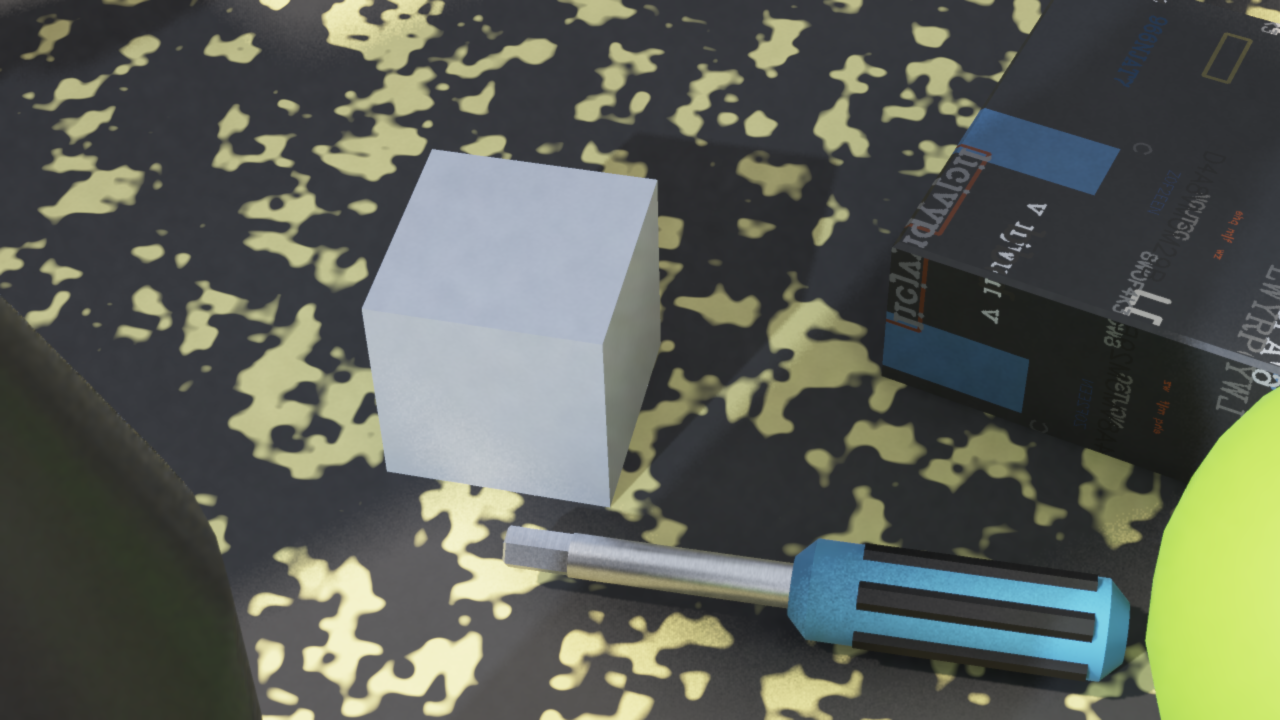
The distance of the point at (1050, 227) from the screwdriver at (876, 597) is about 6.9 centimetres.
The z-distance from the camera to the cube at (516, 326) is 33.3 centimetres.
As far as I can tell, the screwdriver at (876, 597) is 32.4 centimetres from the camera.
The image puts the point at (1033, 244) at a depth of 35.1 centimetres.
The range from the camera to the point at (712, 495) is 35.7 centimetres.
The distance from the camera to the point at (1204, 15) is 38.9 centimetres.
